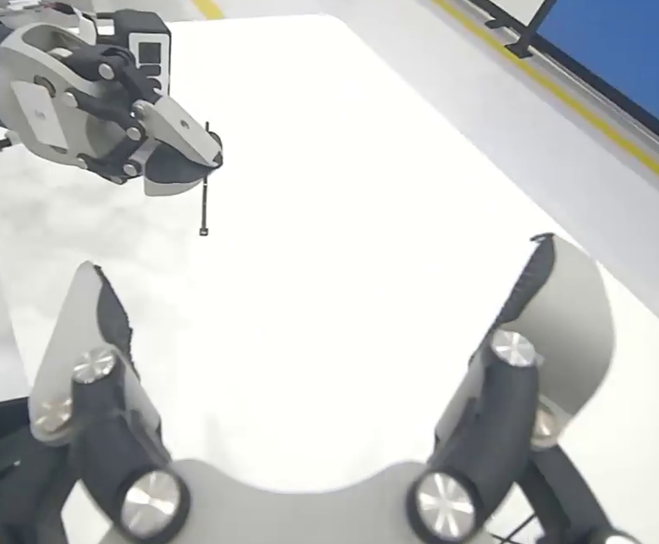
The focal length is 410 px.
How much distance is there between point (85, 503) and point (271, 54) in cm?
56.8

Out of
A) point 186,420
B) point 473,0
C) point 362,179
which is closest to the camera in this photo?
point 186,420

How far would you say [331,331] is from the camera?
35.4 centimetres

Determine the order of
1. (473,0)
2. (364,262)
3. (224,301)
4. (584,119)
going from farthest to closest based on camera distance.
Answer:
1. (473,0)
2. (584,119)
3. (364,262)
4. (224,301)

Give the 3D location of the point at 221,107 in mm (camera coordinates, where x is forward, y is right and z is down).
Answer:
(462, -134, -210)

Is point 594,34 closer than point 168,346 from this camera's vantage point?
No

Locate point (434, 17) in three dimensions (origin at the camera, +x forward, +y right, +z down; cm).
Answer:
(207.9, 59.5, -144.2)

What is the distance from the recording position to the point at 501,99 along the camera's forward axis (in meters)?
1.824

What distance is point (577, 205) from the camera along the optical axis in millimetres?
1574

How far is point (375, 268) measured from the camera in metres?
0.401

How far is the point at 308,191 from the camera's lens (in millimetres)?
429

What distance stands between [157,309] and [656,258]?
1.836m

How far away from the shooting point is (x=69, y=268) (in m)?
0.315

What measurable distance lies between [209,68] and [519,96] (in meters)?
1.851

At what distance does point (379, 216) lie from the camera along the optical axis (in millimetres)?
437

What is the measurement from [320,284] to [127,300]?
0.570 feet

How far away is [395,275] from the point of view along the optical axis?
402 millimetres

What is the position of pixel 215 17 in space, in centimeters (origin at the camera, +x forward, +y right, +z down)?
(170.3, -53.7, -122.3)

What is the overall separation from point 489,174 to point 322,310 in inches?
12.65

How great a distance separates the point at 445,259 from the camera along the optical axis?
16.89 inches

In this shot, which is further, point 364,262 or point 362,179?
point 362,179

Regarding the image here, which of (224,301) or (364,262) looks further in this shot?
(364,262)

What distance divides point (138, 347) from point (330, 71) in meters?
0.474
